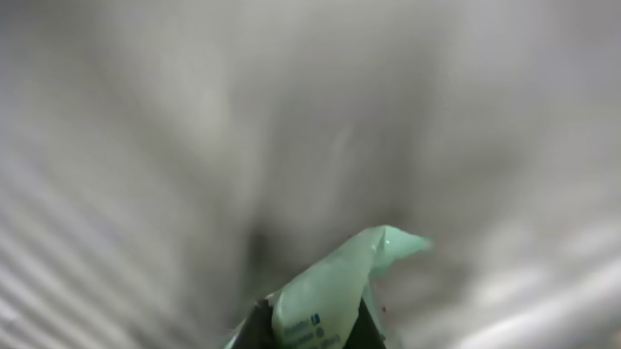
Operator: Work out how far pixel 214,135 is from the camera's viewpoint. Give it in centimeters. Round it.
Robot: 12 centimeters or so.
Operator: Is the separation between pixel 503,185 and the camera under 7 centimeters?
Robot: No
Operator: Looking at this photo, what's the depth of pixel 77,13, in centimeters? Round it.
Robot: It's about 11 centimeters away.
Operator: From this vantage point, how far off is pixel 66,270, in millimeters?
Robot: That's 138 millimeters.
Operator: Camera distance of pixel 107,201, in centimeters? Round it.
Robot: It's 13 centimeters away.
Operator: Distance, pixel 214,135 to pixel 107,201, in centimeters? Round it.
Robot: approx 4 centimeters
